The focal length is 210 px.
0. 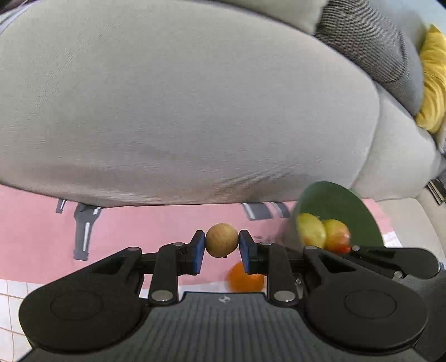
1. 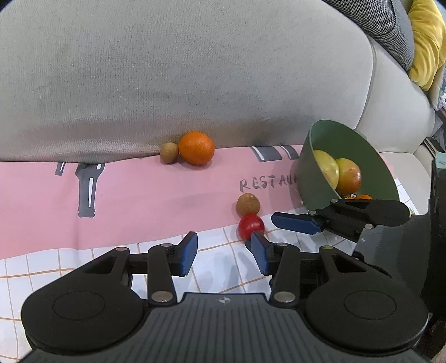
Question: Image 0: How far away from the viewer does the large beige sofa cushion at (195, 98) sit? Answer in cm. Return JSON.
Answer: {"answer_cm": 25}

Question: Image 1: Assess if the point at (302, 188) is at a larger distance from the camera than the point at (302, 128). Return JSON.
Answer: {"answer": false}

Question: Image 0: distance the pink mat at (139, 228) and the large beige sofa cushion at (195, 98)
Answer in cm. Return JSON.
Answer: {"answer_cm": 19}

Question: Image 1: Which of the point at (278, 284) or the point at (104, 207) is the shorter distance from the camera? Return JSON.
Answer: {"answer": "point at (278, 284)"}

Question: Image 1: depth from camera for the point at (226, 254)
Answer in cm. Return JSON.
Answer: {"answer_cm": 19}

